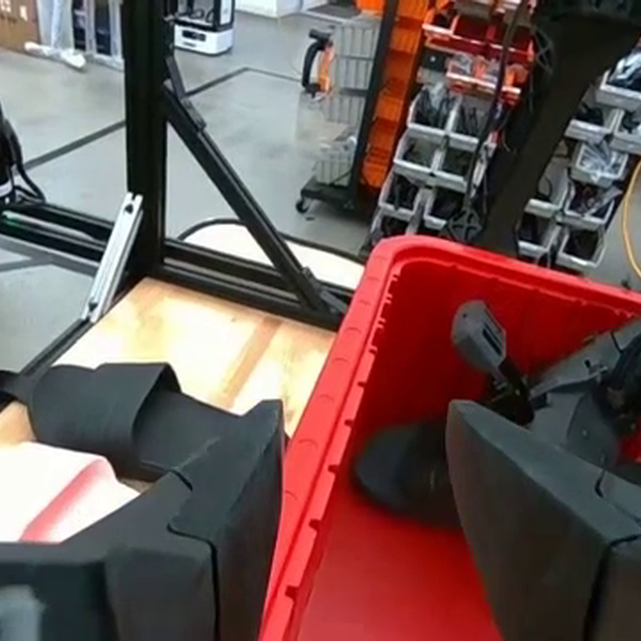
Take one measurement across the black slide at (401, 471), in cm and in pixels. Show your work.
Physical size ~ 7.7 cm
Edges: (395, 425), (407, 517)
Size in the image = sqrt((407 - 395)**2 + (517 - 425)**2) = 93 px
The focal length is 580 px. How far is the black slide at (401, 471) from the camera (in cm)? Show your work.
Depth = focal length * physical size / size in the image = 580 * 7.7 / 93 = 48.0 cm
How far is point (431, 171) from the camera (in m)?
2.112
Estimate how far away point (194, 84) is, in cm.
424.5
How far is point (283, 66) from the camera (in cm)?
473.7
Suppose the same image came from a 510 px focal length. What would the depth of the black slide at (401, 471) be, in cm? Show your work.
Depth = focal length * physical size / size in the image = 510 * 7.7 / 93 = 42.2 cm
